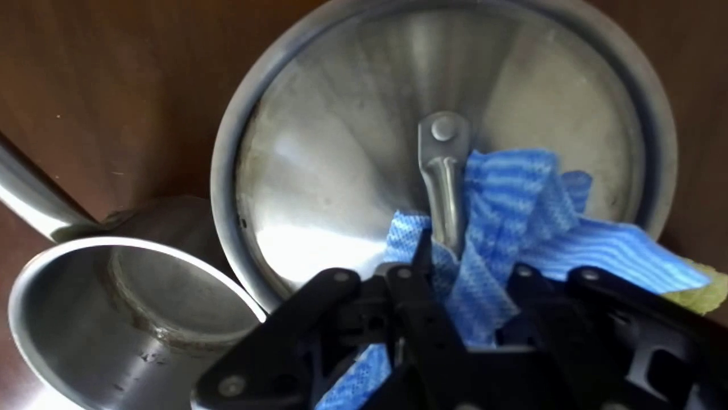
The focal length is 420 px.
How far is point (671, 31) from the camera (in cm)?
22.7
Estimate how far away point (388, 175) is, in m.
0.174
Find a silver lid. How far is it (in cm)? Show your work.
Pixel: (342, 187)
Edges: (211, 172), (663, 88)
Size in the image = √((663 − 211)² + (172 − 88)²) = 460 px
True size ≈ 18.6 cm
Distance = focal length × true size / size in the image = 420 × 18.6 / 460 = 17.0 cm
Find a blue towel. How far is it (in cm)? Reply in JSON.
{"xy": [505, 193], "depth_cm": 14.9}
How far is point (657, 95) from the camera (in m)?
0.156
